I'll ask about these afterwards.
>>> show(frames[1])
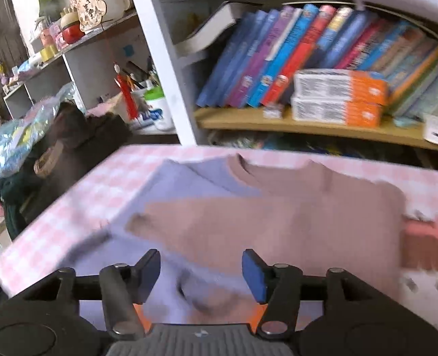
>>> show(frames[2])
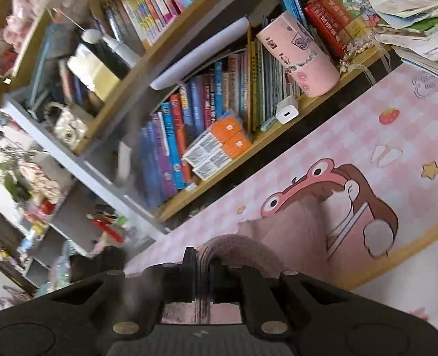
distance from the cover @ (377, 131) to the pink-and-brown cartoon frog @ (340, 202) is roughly 13 centimeters
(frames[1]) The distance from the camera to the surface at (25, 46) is 100 centimeters.
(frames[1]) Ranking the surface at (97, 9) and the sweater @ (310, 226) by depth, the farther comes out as the surface at (97, 9).
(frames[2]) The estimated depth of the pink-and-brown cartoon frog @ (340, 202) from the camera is 29 centimeters.
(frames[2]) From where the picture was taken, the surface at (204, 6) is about 40 centimeters away.
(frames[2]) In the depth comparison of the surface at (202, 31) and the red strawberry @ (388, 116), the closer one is the red strawberry @ (388, 116).
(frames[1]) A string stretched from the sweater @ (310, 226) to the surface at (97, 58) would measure 80 centimeters.
